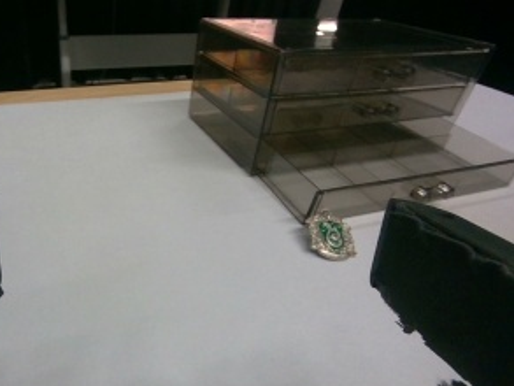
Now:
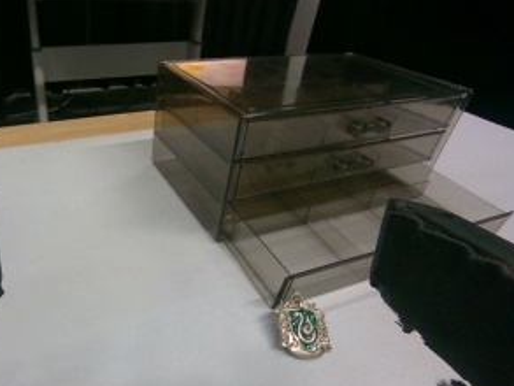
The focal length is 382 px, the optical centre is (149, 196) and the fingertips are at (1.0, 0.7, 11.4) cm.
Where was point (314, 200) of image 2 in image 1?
[341, 145]
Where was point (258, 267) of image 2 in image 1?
[290, 195]
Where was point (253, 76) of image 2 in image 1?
[286, 29]
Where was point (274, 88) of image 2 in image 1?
[306, 36]
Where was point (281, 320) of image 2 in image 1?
[311, 228]
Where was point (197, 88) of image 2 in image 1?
[235, 36]
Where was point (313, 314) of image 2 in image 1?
[340, 225]
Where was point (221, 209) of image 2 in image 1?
[257, 144]
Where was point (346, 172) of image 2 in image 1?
[372, 118]
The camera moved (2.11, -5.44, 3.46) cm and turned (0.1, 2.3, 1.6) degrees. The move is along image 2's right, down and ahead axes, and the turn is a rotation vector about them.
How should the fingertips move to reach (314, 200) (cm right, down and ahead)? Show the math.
Match in image 1: (341, 145)
Lens distortion: small
Corrected for the turn = (341, 145) rotated by (-0.1, -2.3, -1.6) degrees = (321, 142)
Parallax in y = 142 − 200 = -58 px
Pixels from centre = 142 − 196 = -54 px
Depth = (focal length × move down − pixels from centre × move ahead) / parallax = (382 × (-5.44) − (-54) × 3.46) / (-58) = (-2078.08 − (-186.84)) / (-58) = -1891.24 / (-58) = 32.6 cm
Right of the camera = (x − centre x) × depth / focal length = (314 − 149) × 32.6 / 382 = 14.1 cm
Down from the camera = (y − centre y) × depth / focal length = (200 − 196) × 32.6 / 382 = 0.3 cm
Offset = (right, down, depth) − fingertips = (14.1, 0.3, 32.6) − (1.0, 0.7, 11.4) = (13.1, -0.4, 21.2) cm
Is that point where the fingertips would close? no
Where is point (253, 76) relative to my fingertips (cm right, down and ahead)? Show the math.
Match in image 1: (286, 29)
Lens distortion: small
Corrected for the turn = (286, 29) rotated by (-0.1, -2.3, -1.6) degrees = (264, 28)
Parallax in y = 28 − 76 = -48 px
Pixels from centre = 28 − 196 = -168 px
Depth = (focal length × move down − pixels from centre × move ahead) / parallax = (382 × (-5.44) − (-168) × 3.46) / (-48) = (-2078.08 − (-581.28)) / (-48) = -1496.8 / (-48) = 31.2 cm
Right of the camera = (x − centre x) × depth / focal length = (253 − 149) × 31.2 / 382 = 8.5 cm
Down from the camera = (y − centre y) × depth / focal length = (76 − 196) × 31.2 / 382 = -9.8 cm
Offset = (right, down, depth) − fingertips = (8.5, -9.8, 31.2) − (1.0, 0.7, 11.4) = (7.5, -10.5, 19.8) cm
Is that point where the fingertips would close? no
